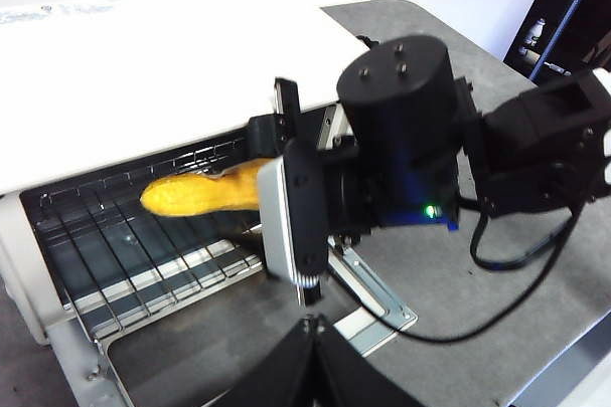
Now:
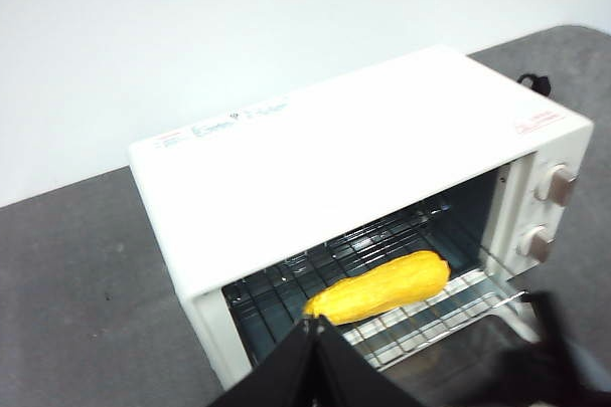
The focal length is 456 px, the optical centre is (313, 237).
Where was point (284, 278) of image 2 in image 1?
[102, 205]
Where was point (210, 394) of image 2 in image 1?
[7, 327]
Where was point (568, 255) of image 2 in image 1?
hidden
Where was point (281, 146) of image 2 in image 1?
[103, 50]
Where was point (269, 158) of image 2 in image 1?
[87, 61]
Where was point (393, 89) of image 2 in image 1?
[233, 15]
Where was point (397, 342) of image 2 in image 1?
[222, 270]
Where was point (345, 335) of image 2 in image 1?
[169, 262]
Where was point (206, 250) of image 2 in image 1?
[2, 152]
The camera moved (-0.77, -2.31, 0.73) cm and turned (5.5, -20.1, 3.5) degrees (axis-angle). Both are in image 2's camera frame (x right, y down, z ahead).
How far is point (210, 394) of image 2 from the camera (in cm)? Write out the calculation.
In image 1: (7, 327)
Lens distortion: small
Corrected for the turn = (7, 327) rotated by (-5.5, 20.1, -3.5) degrees = (203, 369)
Disparity in y = 369 - 394 = -25 px
Pixels from centre = 369 - 237 = 132 px
Depth = (focal length * move down - pixels from centre * move ahead) / disparity = (456 * (-2.31) - 132 * 0.73) / (-25) = (-1053.36 - 96.36) / (-25) = -1149.72 / (-25) = 46.0 cm
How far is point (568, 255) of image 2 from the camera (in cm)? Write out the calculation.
In image 1: hidden, so can't triangulate
Estimated depth ≈ 53.7 cm
